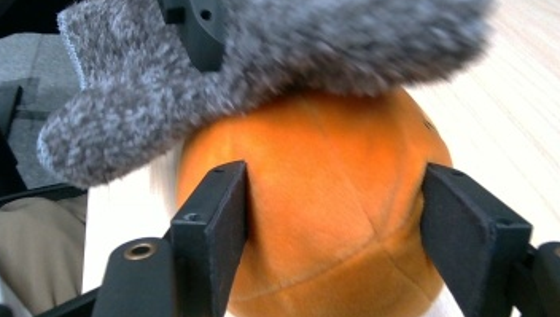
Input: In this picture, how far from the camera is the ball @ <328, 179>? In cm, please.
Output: Roughly 8.5 cm from the viewpoint.
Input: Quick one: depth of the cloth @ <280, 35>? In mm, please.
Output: 83 mm or so.
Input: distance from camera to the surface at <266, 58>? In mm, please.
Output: It's about 88 mm away.
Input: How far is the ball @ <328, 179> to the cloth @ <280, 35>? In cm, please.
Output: Around 3.6 cm, point to point.
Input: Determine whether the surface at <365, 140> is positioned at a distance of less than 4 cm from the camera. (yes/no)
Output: No
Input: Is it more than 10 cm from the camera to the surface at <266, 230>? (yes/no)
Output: No
